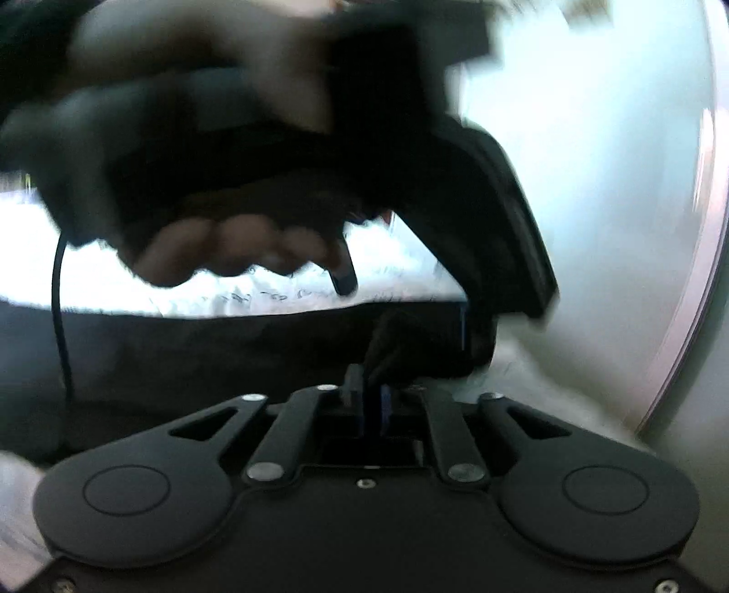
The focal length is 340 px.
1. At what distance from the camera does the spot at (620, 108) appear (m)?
Approximately 0.382 metres
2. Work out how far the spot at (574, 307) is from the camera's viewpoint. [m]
Approximately 0.572 metres
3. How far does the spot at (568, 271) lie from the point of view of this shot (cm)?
Approximately 58.5 centimetres
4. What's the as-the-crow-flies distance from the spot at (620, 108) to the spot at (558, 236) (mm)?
Approximately 299 millimetres
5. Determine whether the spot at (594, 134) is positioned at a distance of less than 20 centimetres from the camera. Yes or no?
No
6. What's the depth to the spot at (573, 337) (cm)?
Approximately 57.2 centimetres
